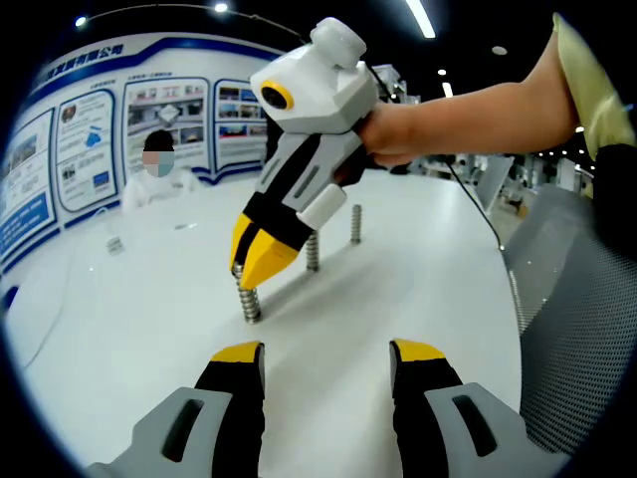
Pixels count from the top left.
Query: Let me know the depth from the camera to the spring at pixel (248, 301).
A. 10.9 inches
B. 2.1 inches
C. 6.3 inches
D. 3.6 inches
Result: C
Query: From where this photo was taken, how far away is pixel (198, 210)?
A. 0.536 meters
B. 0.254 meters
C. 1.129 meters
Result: A
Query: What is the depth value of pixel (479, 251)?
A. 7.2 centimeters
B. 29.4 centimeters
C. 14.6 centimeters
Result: B
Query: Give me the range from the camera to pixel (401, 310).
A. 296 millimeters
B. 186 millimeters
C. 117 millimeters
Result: B
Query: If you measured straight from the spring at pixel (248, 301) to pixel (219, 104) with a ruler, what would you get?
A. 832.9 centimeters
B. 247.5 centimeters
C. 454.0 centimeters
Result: B
